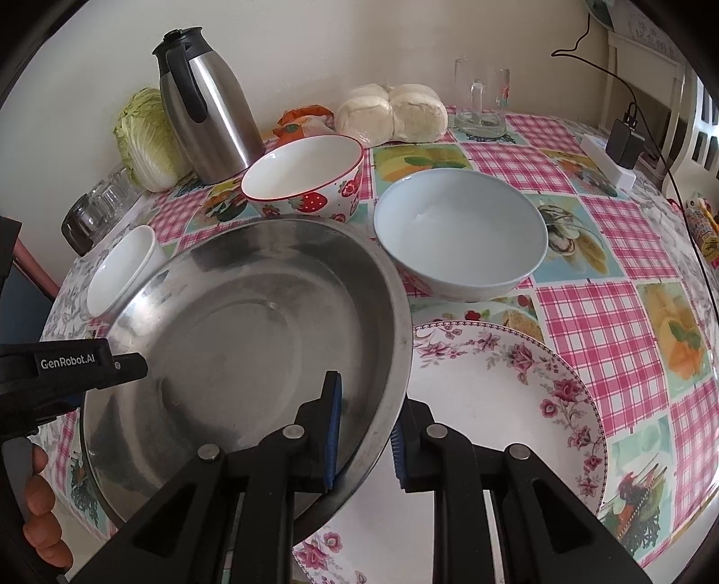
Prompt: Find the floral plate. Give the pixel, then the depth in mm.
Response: (503, 404), 140 mm

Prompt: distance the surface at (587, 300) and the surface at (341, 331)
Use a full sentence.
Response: The segment joining the surface at (587, 300) and the surface at (341, 331) has a length of 198 mm.

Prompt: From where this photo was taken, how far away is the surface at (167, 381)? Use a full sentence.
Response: Judging by eye, the surface at (167, 381) is 164 mm from the camera.

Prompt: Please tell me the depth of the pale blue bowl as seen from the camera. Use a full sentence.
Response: The depth of the pale blue bowl is 189 mm.

